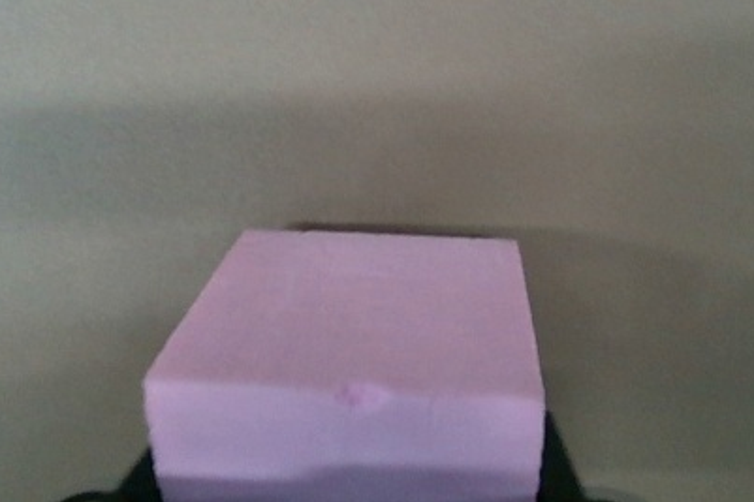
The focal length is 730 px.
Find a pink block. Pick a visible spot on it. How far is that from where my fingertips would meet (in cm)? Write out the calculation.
Where the fingertips would meet: at (364, 462), depth: about 16.4 cm
Pink block: at (343, 395), depth: about 10.9 cm
Ahead = object depth - fingertip depth = 10.9 - 16.4 = -5.5 cm
Right of the fingertips: about 0.0 cm
Down from the fingertips: about -3.1 cm
Straight-line distance = sqrt(ahead^2 + right^2 + down^2) = sqrt((-5.5)^2 + 0.0^2 + (-3.1)^2) = 6.3 cm
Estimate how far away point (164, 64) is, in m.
0.170
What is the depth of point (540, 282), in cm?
18.0
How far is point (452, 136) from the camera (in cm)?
16.9
